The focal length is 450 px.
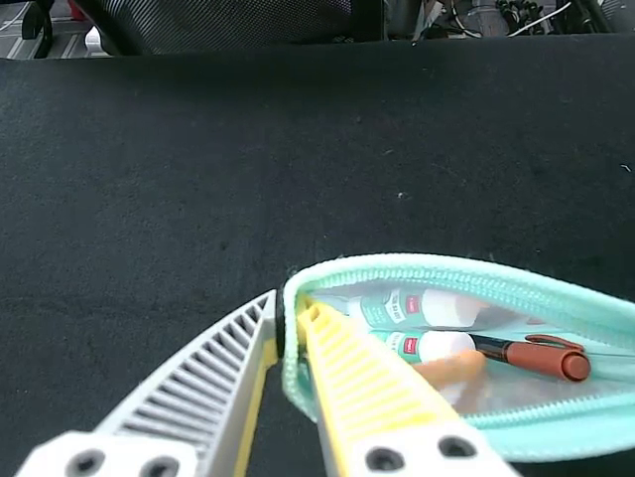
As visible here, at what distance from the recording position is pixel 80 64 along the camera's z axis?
37.0 centimetres

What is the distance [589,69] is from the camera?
1.089 ft

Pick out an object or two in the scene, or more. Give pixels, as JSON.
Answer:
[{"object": "orange pen", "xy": [451, 369]}, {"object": "red-brown pen", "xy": [526, 352]}]

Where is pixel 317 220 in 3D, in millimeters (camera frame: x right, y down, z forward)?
(7, -8, 306)

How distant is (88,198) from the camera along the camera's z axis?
1.067 ft

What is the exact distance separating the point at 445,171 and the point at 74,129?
279mm

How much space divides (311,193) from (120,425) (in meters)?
0.242

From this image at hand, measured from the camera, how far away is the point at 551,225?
0.961 feet

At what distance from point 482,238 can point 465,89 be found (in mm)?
115

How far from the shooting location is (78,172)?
334mm

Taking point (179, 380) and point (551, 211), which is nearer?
point (179, 380)

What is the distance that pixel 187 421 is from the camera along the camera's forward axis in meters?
0.084

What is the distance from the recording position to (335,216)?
306 millimetres

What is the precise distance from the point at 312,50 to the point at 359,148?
9.6 cm

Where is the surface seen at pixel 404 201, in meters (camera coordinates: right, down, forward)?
(0.066, -0.021, 0.306)

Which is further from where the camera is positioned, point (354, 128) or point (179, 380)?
point (354, 128)

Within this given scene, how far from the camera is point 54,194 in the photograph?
0.329 meters
